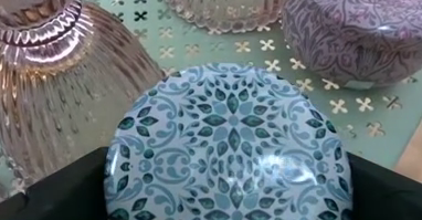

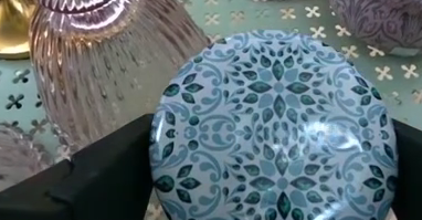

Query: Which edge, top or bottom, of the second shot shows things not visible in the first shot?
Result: Bottom.
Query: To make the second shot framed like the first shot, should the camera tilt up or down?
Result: Up.
